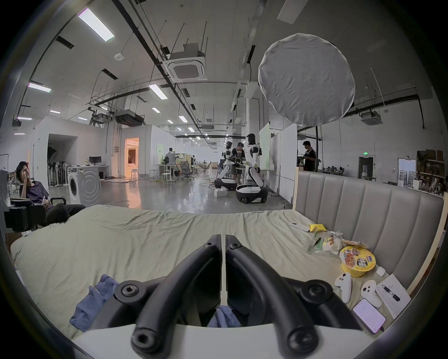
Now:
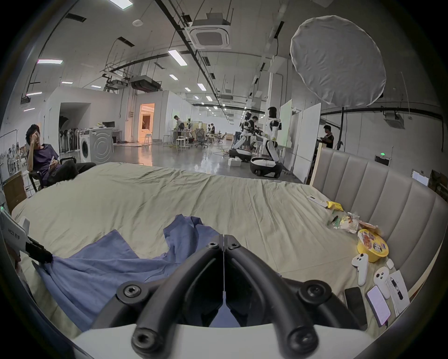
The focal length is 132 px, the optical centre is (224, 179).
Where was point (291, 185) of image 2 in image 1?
[273, 213]
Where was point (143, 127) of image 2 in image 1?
[130, 162]
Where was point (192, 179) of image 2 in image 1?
[177, 222]
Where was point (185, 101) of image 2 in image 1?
[169, 134]
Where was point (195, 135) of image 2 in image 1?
[180, 168]
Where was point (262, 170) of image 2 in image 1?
[248, 197]
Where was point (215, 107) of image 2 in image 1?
[197, 137]
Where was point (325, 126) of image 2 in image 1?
[304, 142]
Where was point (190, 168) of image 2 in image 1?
[178, 203]
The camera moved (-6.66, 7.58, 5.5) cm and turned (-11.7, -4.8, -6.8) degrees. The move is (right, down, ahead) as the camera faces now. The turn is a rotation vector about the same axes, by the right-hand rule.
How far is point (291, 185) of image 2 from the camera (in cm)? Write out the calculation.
Same point in image 1: (273, 213)
Lens distortion: too large to triangulate
Estimated depth ~ 96.5 cm
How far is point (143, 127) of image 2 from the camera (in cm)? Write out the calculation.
Same point in image 1: (130, 162)
Lens distortion: too large to triangulate
Estimated depth ~ 618.1 cm
